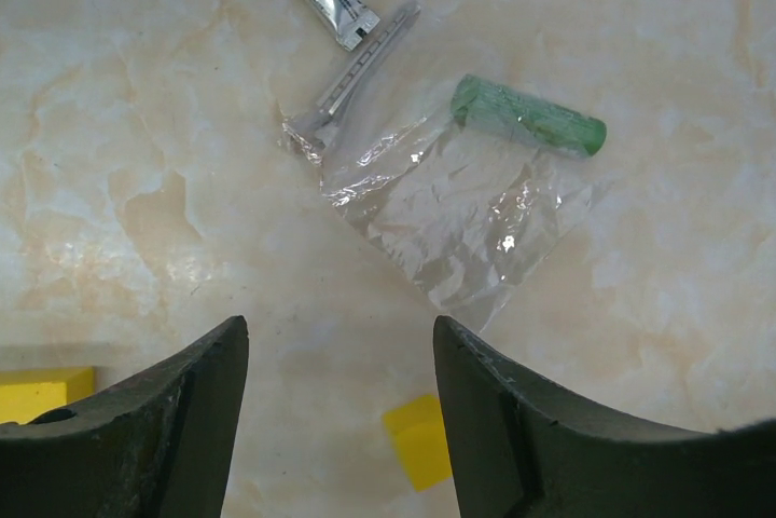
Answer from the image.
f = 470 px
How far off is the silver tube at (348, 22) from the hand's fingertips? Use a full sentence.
Distance from the claw tips to the silver tube at (348, 22) is estimated at 13.0 centimetres.
